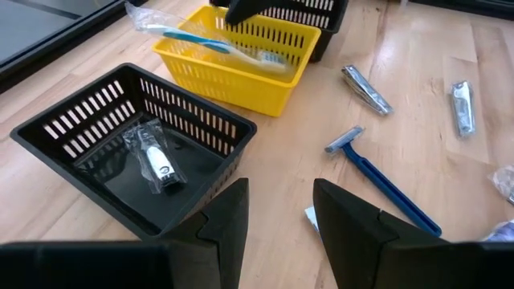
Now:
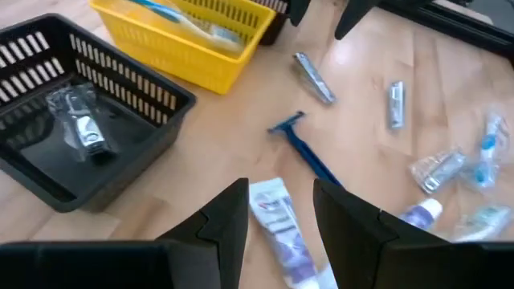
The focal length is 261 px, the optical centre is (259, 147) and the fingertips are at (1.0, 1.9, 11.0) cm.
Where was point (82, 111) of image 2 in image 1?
[153, 145]
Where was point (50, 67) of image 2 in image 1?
[125, 109]
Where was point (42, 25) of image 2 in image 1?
[119, 74]
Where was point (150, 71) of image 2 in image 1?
[210, 104]
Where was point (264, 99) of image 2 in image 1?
[317, 117]
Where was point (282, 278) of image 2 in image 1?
out of view
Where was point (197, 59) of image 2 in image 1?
[250, 86]
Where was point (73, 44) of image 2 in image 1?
[143, 87]
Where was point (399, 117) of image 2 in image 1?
[469, 122]
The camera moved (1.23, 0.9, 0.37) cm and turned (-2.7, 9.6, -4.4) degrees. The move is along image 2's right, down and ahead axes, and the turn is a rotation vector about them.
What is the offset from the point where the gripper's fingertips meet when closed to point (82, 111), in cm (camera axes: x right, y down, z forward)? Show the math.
Same point in image 1: (153, 145)
Lens distortion: small, but the point shifts too little to triangulate reliably
Estimated depth ≈ 21.2 cm
Right of the camera = (x − centre x) × depth ÷ focal length = (82 − 259) × 21.2 ÷ 261 = -14.4 cm
Down from the camera = (y − centre y) × depth ÷ focal length = (111 − 147) × 21.2 ÷ 261 = -2.9 cm
From the fingertips = (right, down, depth) − fingertips = (-14.4, -2.9, 21.2) − (1.0, 1.9, 11.0) = (-15.4, -4.8, 10.2) cm
Is that point where the fingertips would close? no
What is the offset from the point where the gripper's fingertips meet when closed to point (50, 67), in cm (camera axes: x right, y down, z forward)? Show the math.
Same point in image 1: (125, 109)
Lens distortion: small, but the point shifts too little to triangulate reliably
Estimated depth ≈ 23.1 cm
Right of the camera ≈ -18.7 cm
Down from the camera ≈ -7.1 cm
From the fingertips = (right, down, depth) − fingertips = (-18.7, -7.1, 23.1) − (1.0, 1.9, 11.0) = (-19.7, -9.0, 12.1) cm
Is that point where the fingertips would close? no
